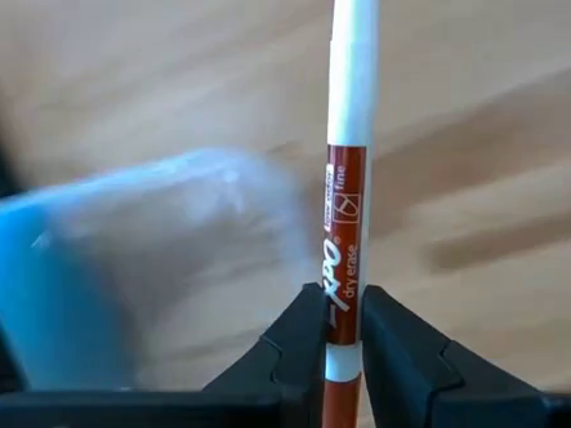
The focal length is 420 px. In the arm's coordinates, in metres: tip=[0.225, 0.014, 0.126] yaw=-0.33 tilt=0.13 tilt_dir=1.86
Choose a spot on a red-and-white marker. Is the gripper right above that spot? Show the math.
Red-and-white marker: at (353, 45)
Where the gripper would land: (348, 308)
Offset right in the picture ≈ -0.001 m
Offset up in the picture ≈ 0.063 m
Picture right, in the arm's axes = (cos(yaw), sin(yaw)) = (cos(-0.33), sin(-0.33)) = (0.946, -0.324)
Picture up, in the arm's axes = (-sin(yaw), cos(yaw)) = (0.324, 0.946)
Move = offset right * picture right + offset up * picture up = -0.001 * (0.946, -0.324) + 0.063 * (0.324, 0.946) = (0.019, 0.060) m
New position = tip + move = (0.225, 0.014) + (0.019, 0.060) = (0.244, 0.074) m
Distance to move = sqrt(0.019^2 + 0.060^2) = 0.063 m
Lined up (within 0.02 m)? 0.063 >= 0.02, so no
